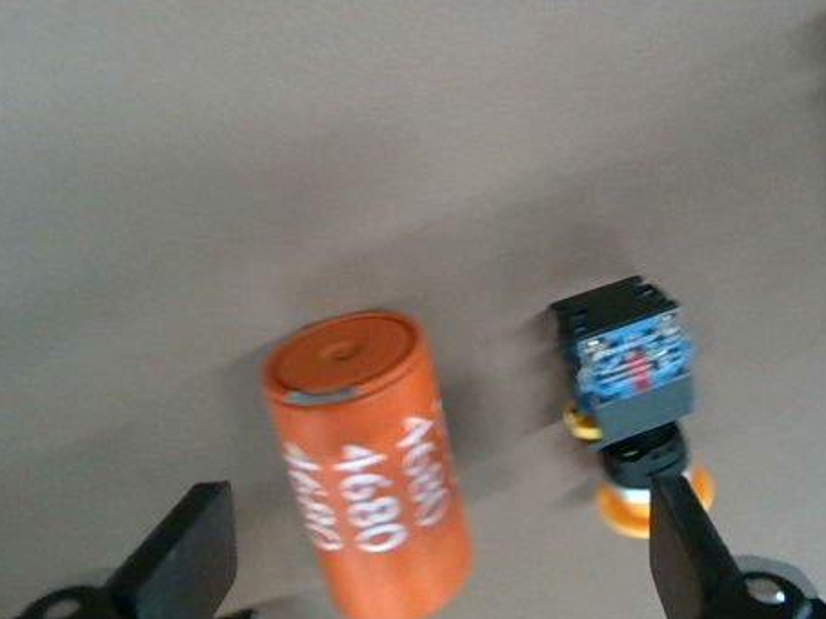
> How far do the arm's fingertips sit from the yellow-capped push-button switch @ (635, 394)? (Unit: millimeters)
about 77 millimeters
